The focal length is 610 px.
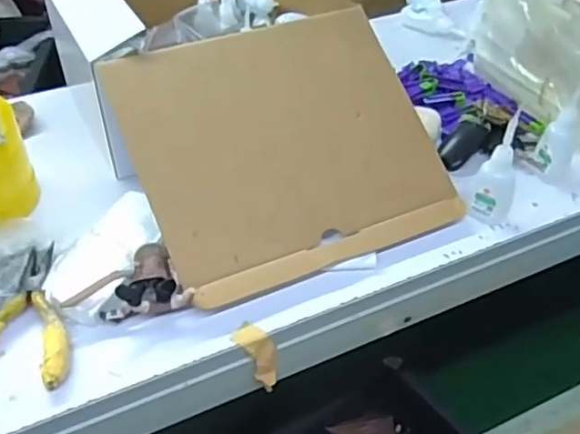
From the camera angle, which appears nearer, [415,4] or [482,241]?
[482,241]

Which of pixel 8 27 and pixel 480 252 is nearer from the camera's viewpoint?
pixel 480 252

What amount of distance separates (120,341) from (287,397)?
33.6 cm

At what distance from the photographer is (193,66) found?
49.1 centimetres

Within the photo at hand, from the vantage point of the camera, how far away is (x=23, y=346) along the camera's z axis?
0.405 metres

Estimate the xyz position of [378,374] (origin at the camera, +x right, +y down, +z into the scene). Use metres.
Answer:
(0.105, 0.187, 0.717)

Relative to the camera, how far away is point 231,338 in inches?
16.07

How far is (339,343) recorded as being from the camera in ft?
1.518

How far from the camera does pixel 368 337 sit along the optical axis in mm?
475

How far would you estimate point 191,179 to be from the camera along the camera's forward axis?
453 mm

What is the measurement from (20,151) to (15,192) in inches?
1.37

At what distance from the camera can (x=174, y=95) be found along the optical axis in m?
0.473

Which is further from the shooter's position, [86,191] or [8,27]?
[8,27]

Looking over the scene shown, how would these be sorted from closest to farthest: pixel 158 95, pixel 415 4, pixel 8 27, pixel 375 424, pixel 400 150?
pixel 158 95
pixel 400 150
pixel 375 424
pixel 415 4
pixel 8 27

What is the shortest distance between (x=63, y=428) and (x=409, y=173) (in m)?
0.323

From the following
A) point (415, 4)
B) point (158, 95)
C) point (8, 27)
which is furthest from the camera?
point (8, 27)

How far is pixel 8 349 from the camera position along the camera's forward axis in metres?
0.401

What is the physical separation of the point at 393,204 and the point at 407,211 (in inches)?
0.49

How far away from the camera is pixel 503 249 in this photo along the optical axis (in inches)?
19.43

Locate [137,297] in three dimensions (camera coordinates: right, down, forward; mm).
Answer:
(-103, 55, 407)

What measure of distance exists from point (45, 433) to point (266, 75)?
0.322 metres

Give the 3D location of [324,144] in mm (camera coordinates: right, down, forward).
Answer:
(28, -60, 510)

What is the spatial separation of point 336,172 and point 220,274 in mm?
134
